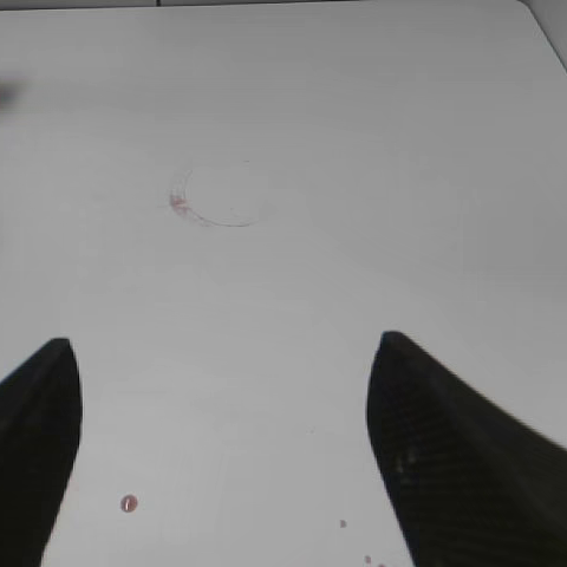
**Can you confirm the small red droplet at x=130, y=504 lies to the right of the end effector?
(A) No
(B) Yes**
(A)

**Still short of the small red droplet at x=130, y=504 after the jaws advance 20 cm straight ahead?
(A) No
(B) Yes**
(A)

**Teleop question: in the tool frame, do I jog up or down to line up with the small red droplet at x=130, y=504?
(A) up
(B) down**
(B)

